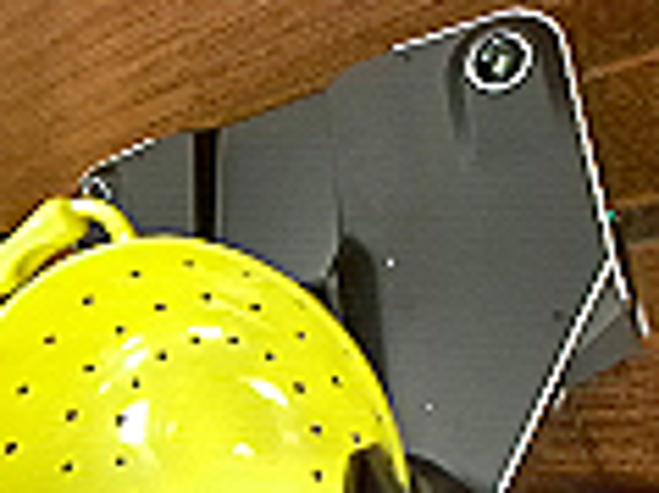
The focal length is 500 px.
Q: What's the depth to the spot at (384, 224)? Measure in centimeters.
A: The camera is 48.8 cm from the spot at (384, 224).
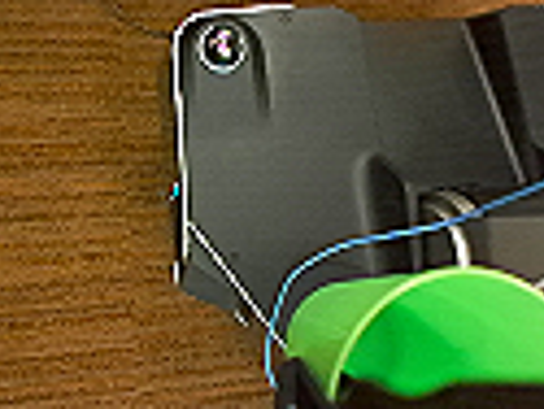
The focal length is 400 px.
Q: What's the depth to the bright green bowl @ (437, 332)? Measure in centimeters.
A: The camera is 18.1 cm from the bright green bowl @ (437, 332).
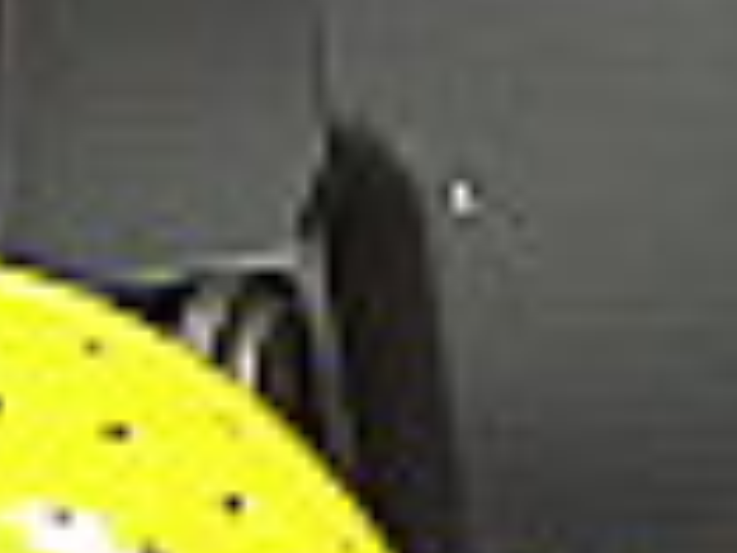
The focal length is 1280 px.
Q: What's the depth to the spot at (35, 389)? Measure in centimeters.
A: The camera is 14.7 cm from the spot at (35, 389).
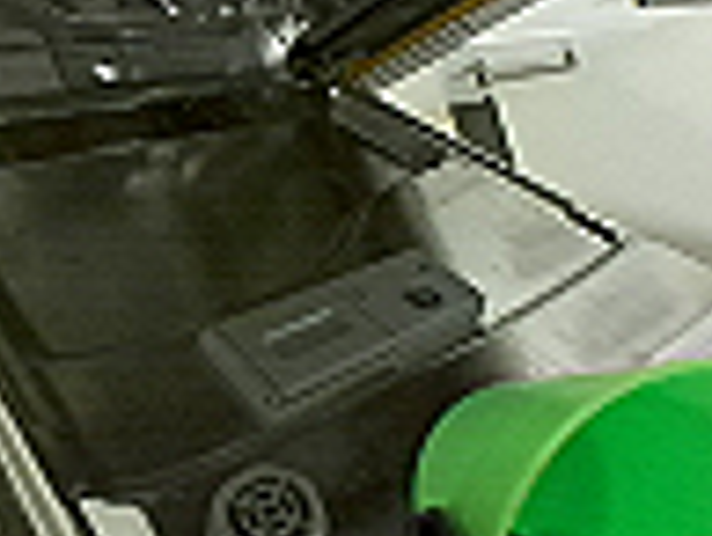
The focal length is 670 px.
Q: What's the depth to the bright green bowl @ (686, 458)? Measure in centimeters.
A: The camera is 17.6 cm from the bright green bowl @ (686, 458).
